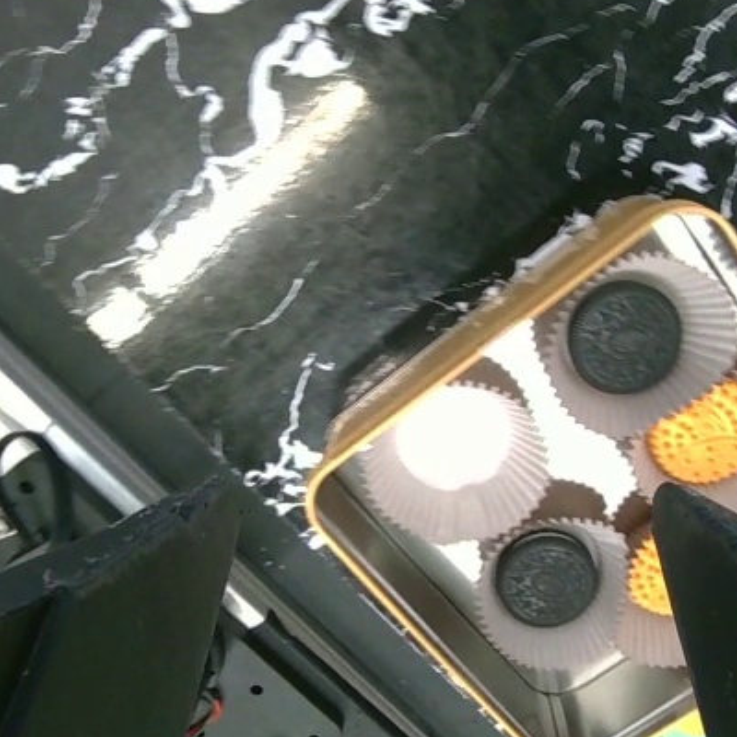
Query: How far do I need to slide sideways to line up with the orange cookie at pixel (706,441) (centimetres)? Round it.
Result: 11 centimetres right
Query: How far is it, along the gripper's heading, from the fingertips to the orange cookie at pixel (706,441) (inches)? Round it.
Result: 4 inches
